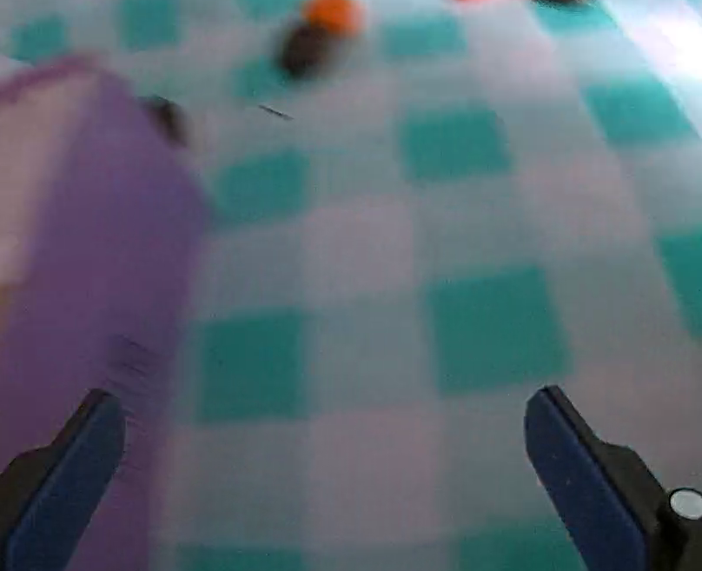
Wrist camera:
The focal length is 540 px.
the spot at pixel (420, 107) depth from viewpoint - 305 millimetres
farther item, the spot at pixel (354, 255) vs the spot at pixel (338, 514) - the spot at pixel (354, 255)
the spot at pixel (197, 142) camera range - 343 millimetres
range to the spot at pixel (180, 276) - 261 millimetres
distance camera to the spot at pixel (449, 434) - 207 millimetres
